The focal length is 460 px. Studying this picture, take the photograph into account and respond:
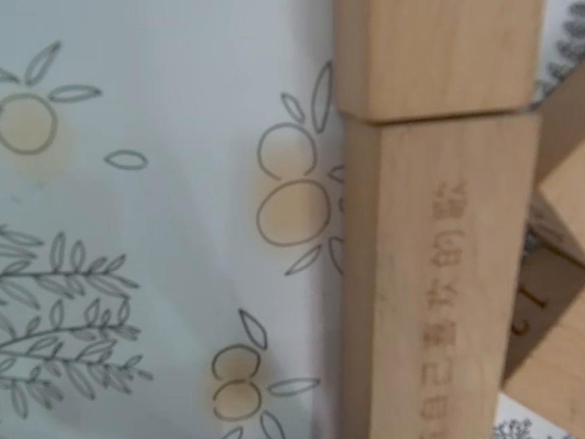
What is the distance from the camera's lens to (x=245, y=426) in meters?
0.09

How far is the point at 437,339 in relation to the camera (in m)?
0.08

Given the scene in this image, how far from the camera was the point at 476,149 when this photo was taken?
2.62 inches

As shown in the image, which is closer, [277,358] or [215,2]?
[215,2]

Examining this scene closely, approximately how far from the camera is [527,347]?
0.08 m

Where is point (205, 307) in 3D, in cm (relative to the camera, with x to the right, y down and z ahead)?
(-1.6, 1.5, 8.0)

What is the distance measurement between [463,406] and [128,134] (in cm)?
7.0

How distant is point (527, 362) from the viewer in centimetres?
8.3

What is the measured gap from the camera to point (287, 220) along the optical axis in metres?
0.08

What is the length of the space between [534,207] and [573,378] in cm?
3.1

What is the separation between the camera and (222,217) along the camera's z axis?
7.6cm

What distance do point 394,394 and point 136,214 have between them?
0.05 m

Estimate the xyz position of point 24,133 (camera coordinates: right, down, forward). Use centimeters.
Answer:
(-3.9, -1.2, 6.4)

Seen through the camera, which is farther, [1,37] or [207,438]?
[207,438]

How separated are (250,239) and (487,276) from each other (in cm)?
3.8

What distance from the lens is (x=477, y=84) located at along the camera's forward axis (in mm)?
63

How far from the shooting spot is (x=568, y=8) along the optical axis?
79 mm

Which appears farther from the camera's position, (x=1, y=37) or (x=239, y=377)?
(x=239, y=377)

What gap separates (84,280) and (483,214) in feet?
0.21

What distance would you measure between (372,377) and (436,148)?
0.116 ft

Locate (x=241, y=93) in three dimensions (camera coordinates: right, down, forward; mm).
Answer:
(-8, -18, 70)
